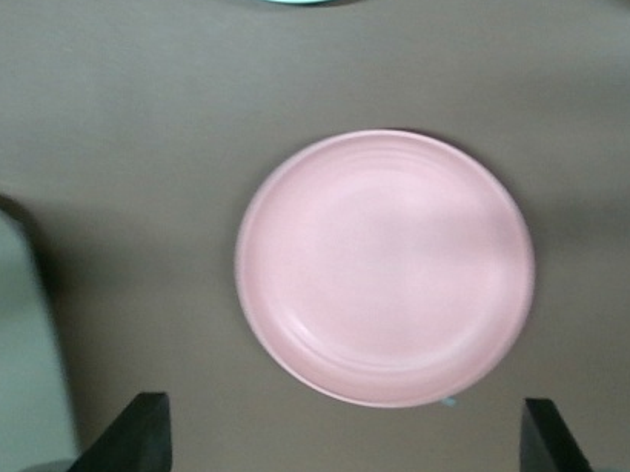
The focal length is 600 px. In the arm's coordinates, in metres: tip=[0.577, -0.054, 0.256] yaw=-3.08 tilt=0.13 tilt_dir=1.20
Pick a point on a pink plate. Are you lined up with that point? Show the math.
Pink plate: at (384, 251)
Where the gripper would land: (388, 219)
Gap right in the picture ~ -0.003 m
Gap up in the picture ~ -0.024 m
Picture right, in the arm's axes = (cos(yaw), sin(yaw)) = (cos(-3.08), sin(-3.08)) = (-0.998, -0.062)
Picture up, in the arm's axes = (-sin(yaw), cos(yaw)) = (0.062, -0.998)
Move = gap right * picture right + gap up * picture up = -0.003 * (-0.998, -0.062) + (-0.024) * (0.062, -0.998) = (0.002, 0.024) m
Target = tip + move = (0.577, -0.054) + (0.002, 0.024) = (0.579, -0.030) m
Length of the move = sqrt(0.002**2 + 0.024**2) = 0.024 m
Lined up (within 0.02 m)? 0.024 >= 0.02, so no
